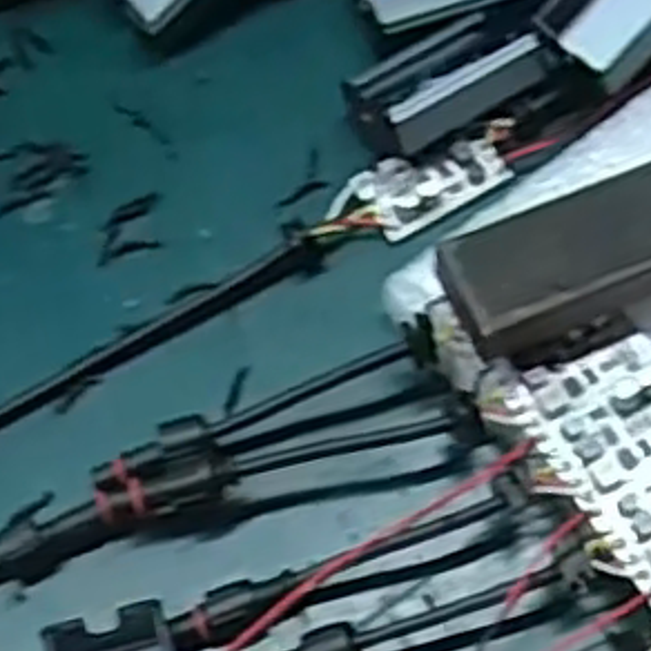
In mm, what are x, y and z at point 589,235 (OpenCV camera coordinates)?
(64, -22, 307)

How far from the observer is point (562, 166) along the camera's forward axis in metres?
0.353

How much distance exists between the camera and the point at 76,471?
13.31 inches

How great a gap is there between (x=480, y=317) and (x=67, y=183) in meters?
0.138

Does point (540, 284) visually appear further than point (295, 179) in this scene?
No

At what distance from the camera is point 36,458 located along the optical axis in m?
0.341

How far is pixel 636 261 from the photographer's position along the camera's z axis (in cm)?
30.7

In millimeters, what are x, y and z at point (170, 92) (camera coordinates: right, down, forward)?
(-45, -68, 388)

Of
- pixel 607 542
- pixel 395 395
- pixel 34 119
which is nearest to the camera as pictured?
pixel 607 542

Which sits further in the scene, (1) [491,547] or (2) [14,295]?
(2) [14,295]

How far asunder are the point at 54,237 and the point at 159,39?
0.226 feet

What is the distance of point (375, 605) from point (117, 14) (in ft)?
0.640

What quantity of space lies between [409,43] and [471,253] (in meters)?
0.095

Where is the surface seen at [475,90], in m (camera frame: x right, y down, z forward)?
(0.042, -0.065, 0.361)

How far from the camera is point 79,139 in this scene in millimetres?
383

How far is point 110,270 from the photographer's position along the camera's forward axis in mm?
364

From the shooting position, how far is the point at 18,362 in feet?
1.146

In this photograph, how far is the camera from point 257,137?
0.381 metres

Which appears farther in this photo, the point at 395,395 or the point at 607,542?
the point at 395,395

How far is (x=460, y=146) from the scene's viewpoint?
36.7cm

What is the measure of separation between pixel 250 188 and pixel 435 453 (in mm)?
95

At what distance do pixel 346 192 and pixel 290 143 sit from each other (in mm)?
27

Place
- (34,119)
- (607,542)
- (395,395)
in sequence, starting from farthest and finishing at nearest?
(34,119)
(395,395)
(607,542)
